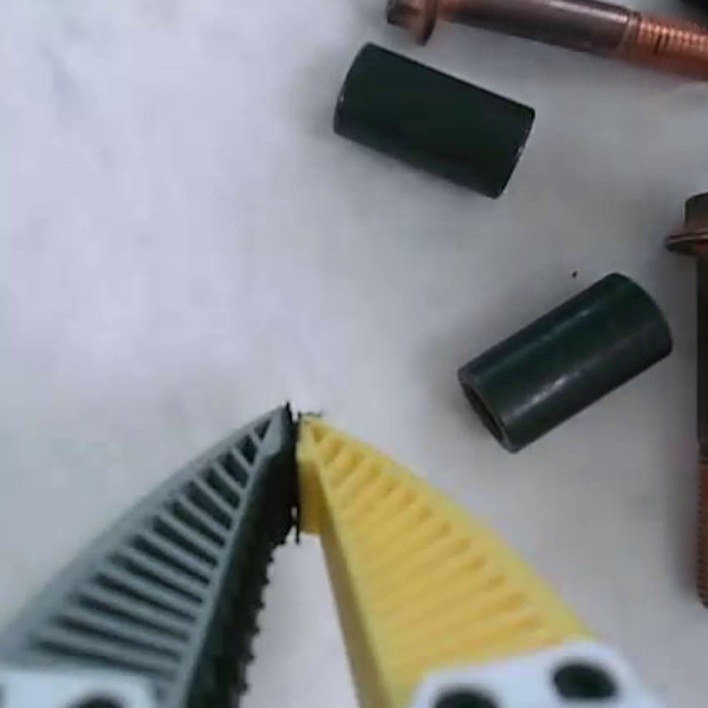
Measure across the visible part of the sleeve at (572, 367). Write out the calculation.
Real size ≈ 1.9 cm
Opposite edges: (540, 317), (594, 402)
Size in pixels = √((594 − 540)² + (402 − 317)²) = 101 px
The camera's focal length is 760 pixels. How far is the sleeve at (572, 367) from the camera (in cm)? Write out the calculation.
Distance = focal length × real size ÷ size in pixels = 760 × 1.9 ÷ 101 = 14.3 cm
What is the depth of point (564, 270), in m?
0.154
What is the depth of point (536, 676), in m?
0.079
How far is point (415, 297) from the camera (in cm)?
15.7
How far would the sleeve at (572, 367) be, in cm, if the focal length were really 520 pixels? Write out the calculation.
Distance = focal length × real size ÷ size in pixels = 520 × 1.9 ÷ 101 = 9.8 cm
